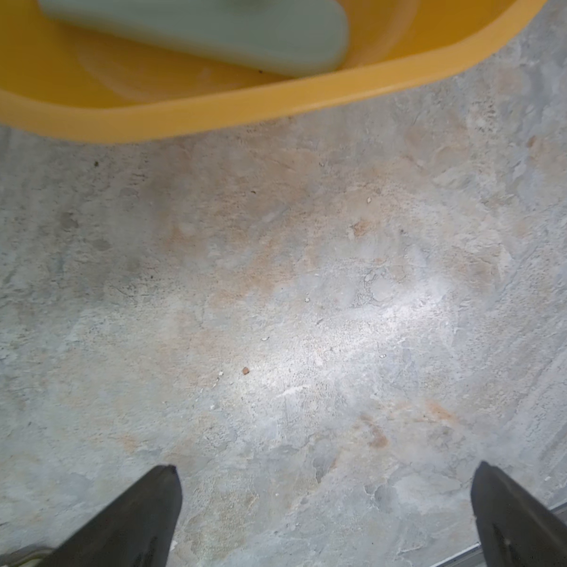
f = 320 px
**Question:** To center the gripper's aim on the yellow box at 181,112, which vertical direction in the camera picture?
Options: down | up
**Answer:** up

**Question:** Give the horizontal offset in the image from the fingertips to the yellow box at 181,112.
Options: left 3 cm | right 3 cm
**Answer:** left 3 cm

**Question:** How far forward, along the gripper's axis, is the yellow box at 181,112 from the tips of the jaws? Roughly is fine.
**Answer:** 1 cm

